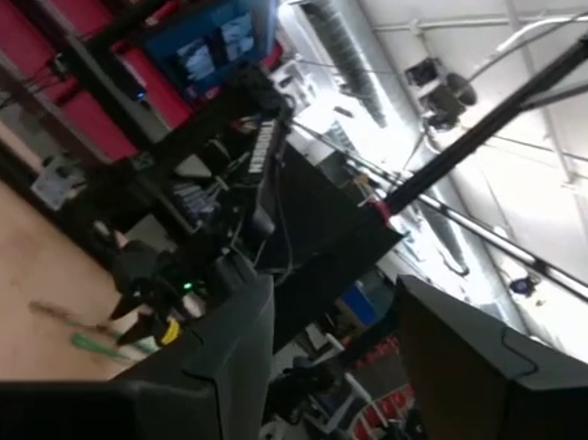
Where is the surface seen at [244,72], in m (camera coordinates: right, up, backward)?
(-0.075, 0.226, -0.644)

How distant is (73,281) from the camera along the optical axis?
0.60 metres

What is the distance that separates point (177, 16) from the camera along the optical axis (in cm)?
102.4

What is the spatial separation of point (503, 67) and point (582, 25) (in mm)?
663

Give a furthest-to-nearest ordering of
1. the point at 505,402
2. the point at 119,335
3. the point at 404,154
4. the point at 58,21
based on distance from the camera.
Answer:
1. the point at 404,154
2. the point at 58,21
3. the point at 119,335
4. the point at 505,402

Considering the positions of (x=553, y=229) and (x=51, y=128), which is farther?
(x=553, y=229)

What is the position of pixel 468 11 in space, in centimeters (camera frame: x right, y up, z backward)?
(117.2, 140.3, -279.8)

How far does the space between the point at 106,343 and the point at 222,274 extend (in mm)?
198

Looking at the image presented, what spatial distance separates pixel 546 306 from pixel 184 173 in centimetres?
442.0

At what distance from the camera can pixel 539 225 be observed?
367.2 centimetres

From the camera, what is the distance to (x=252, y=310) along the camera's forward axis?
81 mm

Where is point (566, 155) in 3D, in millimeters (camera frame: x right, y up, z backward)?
(1894, 449, -2893)

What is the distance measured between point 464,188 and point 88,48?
3967 millimetres

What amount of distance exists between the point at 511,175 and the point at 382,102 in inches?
54.01

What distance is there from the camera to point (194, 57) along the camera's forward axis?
1240 mm

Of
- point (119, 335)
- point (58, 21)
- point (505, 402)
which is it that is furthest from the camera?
point (58, 21)

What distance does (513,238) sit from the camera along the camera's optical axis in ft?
13.57

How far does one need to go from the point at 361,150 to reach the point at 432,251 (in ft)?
4.57

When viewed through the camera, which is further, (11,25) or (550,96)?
(11,25)

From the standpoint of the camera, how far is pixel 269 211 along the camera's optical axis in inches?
22.72

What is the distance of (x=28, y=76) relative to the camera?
209.5cm

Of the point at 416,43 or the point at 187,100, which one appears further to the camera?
the point at 416,43

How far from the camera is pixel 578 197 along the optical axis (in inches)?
119.85
